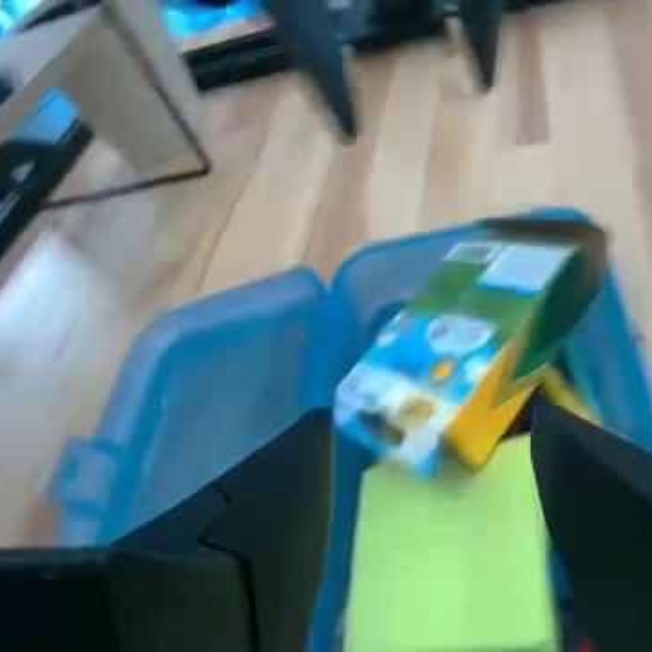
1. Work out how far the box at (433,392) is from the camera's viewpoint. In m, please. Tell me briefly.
Relative to the camera, the box at (433,392) sits at a depth of 0.23m.
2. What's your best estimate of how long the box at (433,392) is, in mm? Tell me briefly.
The object referred to as the box at (433,392) is roughly 128mm long.
